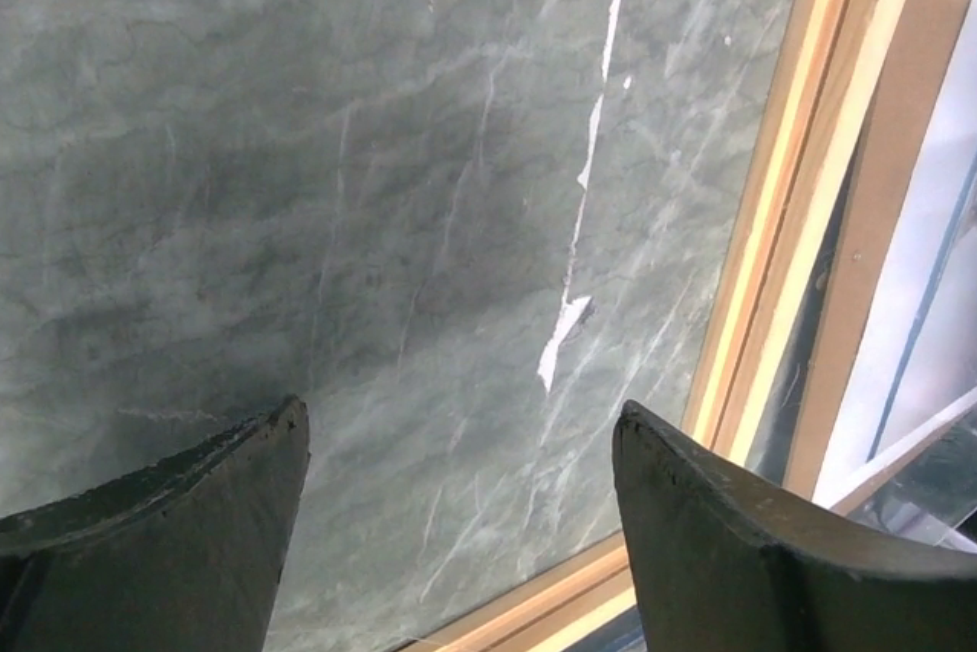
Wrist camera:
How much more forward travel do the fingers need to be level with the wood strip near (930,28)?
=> 5.5 in
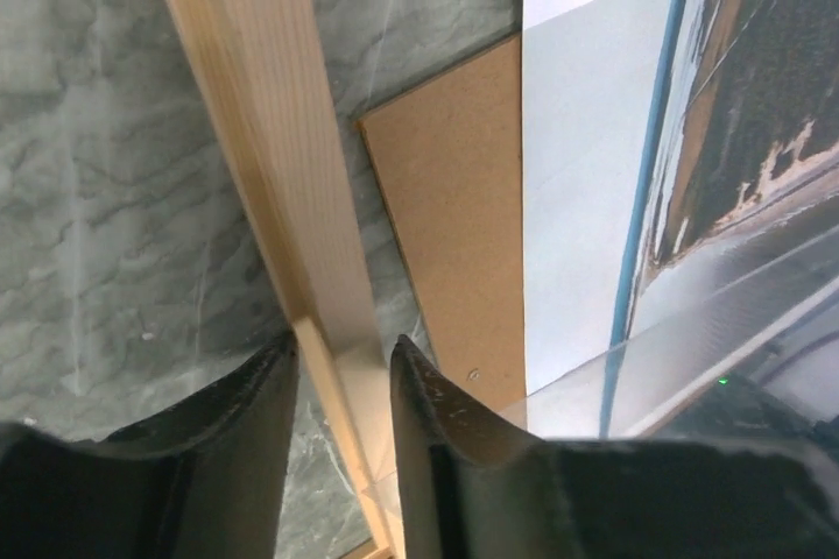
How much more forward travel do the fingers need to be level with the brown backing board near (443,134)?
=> 1.3 in
